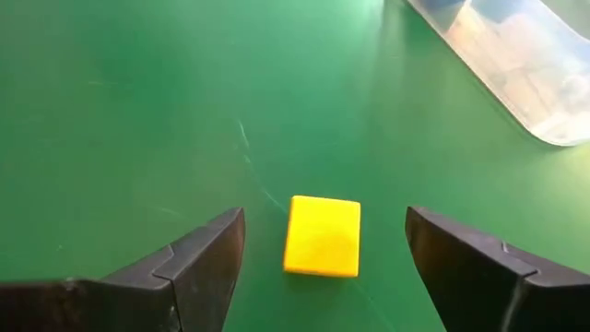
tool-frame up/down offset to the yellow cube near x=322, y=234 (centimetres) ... 1.5 down
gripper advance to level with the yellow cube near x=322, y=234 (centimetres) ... 1.3
